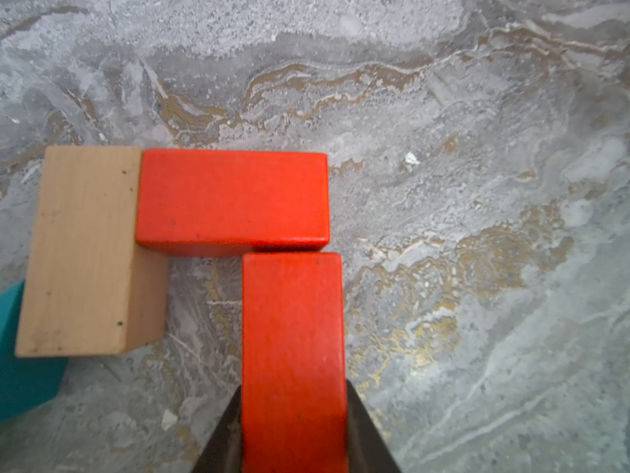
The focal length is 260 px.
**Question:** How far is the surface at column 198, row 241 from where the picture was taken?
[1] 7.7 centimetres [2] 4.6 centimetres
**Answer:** 1

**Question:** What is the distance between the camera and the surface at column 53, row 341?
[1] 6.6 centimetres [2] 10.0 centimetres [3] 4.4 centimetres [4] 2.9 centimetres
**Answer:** 1

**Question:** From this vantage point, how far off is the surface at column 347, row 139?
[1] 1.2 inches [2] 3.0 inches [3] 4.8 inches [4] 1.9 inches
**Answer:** 3

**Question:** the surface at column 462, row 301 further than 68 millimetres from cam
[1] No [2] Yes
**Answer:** 2

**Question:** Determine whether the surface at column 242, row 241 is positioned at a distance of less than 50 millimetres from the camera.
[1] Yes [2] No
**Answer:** 2

